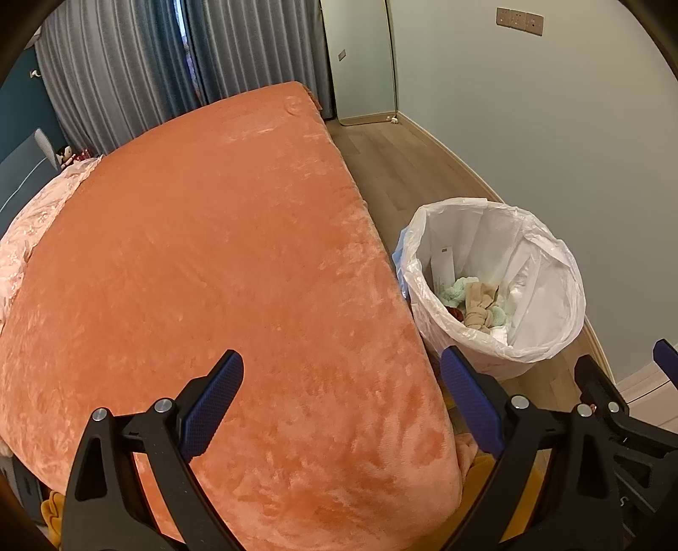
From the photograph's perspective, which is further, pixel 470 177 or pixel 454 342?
pixel 470 177

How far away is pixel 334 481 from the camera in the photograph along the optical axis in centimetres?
17.7

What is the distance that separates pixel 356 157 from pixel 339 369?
4.718ft

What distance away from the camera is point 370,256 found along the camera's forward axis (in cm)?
33.6

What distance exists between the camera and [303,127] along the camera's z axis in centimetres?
62.8

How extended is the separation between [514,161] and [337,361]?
1122 mm

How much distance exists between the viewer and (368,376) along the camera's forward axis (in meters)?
0.237

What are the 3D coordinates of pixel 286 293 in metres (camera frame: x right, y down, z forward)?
(-0.064, 0.022, 0.304)

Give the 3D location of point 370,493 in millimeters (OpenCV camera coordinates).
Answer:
(27, 191, 167)

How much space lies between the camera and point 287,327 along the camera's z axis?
0.277 metres

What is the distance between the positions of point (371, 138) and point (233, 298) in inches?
65.12

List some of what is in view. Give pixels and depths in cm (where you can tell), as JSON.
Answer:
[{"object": "white plastic liner", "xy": [551, 271], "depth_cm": 28.6}, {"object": "pink quilt", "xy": [26, 229]}, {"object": "orange bed cover", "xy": [212, 263], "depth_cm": 35.0}]

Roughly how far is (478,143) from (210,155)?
1.184 metres

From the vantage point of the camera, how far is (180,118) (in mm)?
1043

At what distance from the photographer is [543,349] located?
0.195 m

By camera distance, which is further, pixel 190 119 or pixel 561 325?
pixel 190 119

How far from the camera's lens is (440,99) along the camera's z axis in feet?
3.896

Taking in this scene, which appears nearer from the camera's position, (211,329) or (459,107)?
(211,329)
